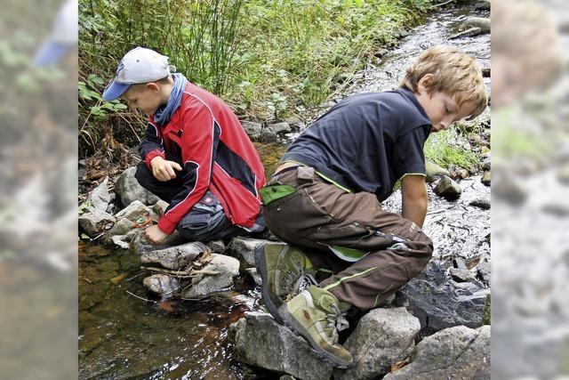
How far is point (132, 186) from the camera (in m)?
3.922
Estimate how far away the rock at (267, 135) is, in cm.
513.7
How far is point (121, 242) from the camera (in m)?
3.320
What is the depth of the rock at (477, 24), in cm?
786.3
